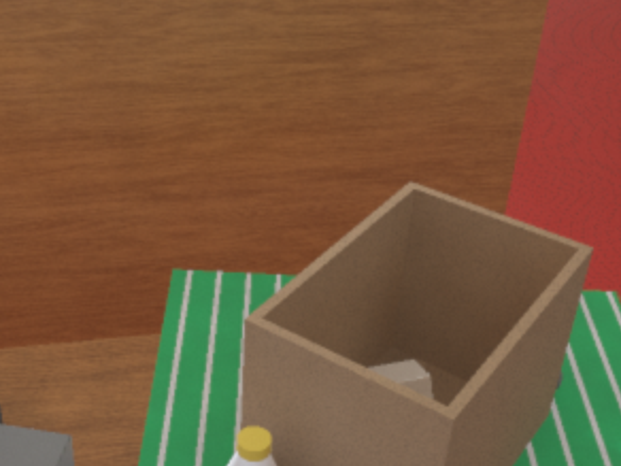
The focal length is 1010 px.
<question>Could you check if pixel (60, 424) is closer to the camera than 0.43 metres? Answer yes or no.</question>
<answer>No</answer>
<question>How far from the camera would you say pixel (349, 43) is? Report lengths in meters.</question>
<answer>1.43 metres.</answer>
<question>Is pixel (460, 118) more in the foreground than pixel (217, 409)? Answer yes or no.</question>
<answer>No</answer>
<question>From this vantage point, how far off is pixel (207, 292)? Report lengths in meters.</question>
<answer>It's 1.27 metres away.</answer>
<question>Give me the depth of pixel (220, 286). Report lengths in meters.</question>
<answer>It's roughly 1.28 metres from the lens.</answer>
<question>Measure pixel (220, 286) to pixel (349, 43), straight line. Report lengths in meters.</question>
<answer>Somewhere around 0.40 metres.</answer>
